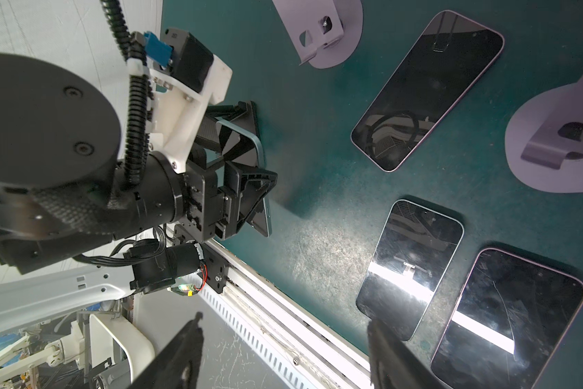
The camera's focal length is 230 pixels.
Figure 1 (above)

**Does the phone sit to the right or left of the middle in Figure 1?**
right

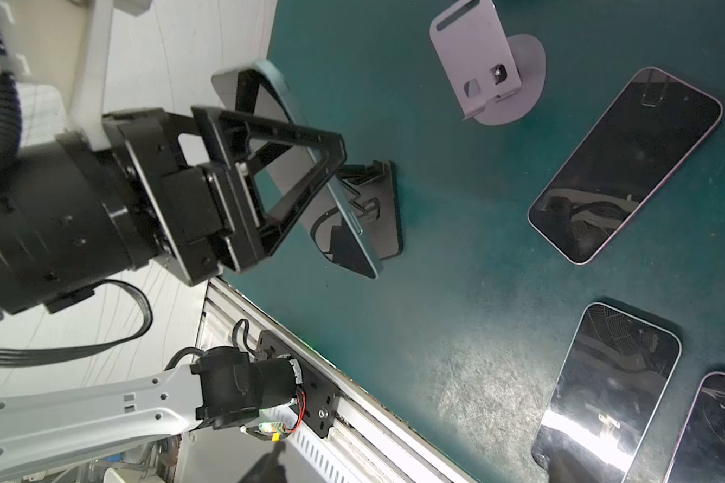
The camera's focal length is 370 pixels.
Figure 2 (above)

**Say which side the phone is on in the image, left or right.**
right

